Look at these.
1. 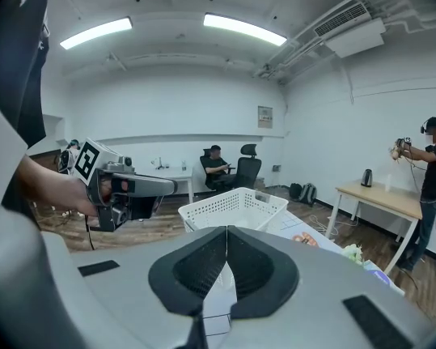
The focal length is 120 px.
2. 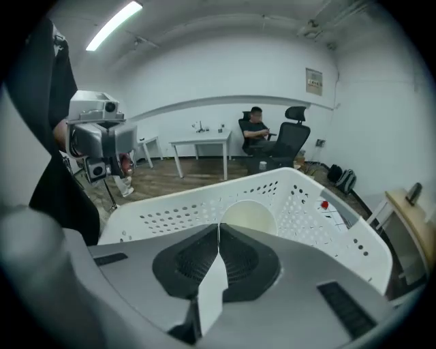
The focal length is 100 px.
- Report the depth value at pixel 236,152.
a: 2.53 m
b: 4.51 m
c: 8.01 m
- a: 2.53 m
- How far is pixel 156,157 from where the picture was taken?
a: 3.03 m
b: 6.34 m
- a: 3.03 m
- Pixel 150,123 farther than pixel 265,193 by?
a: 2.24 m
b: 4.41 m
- a: 2.24 m
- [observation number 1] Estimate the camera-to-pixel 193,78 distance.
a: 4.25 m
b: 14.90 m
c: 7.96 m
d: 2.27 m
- d: 2.27 m
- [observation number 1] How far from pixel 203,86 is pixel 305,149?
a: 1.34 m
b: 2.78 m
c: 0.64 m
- b: 2.78 m
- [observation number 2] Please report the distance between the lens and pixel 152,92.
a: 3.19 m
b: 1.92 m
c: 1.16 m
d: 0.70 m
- b: 1.92 m
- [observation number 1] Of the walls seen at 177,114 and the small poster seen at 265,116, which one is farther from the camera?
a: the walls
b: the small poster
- b: the small poster
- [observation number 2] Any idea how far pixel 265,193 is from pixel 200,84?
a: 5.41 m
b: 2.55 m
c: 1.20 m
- b: 2.55 m
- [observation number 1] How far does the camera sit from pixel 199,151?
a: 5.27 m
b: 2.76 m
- b: 2.76 m
